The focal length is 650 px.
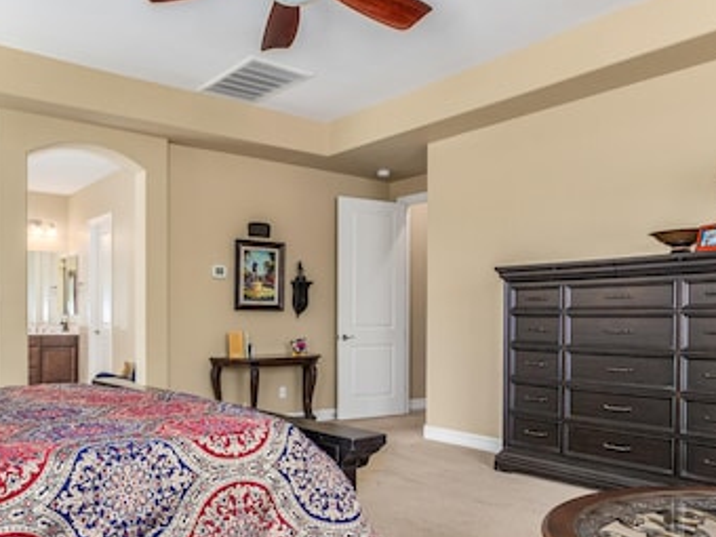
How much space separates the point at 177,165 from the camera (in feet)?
18.3

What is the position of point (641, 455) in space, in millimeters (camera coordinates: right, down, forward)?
(1575, 1075, 3896)

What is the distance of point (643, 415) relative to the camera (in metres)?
3.92

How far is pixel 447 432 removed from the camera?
5.56m

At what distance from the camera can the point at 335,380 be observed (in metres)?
6.53

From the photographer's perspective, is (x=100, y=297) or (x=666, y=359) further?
(x=100, y=297)

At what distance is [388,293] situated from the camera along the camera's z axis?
684cm

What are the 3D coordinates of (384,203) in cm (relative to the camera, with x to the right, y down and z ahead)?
(23, -65, 690)

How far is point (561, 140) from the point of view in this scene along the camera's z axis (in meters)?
5.02

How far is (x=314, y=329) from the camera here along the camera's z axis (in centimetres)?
654

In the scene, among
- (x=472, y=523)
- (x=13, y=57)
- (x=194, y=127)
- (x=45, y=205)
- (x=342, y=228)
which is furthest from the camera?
(x=45, y=205)

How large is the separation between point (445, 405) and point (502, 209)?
1671mm

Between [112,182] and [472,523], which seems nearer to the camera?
[472,523]

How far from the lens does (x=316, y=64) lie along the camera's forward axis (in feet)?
15.3

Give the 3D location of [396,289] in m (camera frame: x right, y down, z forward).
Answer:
(0.37, 0.23, 6.92)

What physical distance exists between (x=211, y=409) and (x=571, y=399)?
9.41ft

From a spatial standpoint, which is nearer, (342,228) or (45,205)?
(342,228)

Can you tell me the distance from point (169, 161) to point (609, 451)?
396 cm

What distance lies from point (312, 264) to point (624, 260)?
3234 millimetres

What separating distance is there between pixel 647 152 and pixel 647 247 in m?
0.61

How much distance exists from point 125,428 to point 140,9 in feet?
9.64

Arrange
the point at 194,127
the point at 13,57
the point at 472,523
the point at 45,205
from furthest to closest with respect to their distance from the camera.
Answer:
1. the point at 45,205
2. the point at 194,127
3. the point at 13,57
4. the point at 472,523

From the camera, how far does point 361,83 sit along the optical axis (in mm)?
5106
